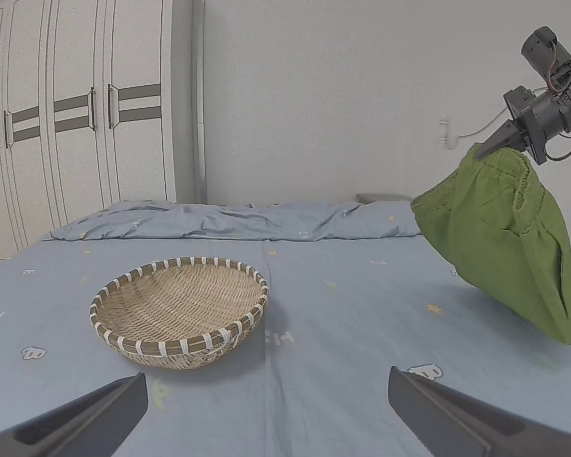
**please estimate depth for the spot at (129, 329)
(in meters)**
0.38 m

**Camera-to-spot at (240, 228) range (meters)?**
0.92 m

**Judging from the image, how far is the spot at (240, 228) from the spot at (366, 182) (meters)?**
1.38 m

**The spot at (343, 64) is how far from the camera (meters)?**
1.74 m

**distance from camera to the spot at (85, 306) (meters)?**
0.44 m

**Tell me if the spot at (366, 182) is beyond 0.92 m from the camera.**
Yes

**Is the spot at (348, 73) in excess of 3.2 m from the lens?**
No

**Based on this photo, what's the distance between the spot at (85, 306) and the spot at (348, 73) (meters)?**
2.04 m

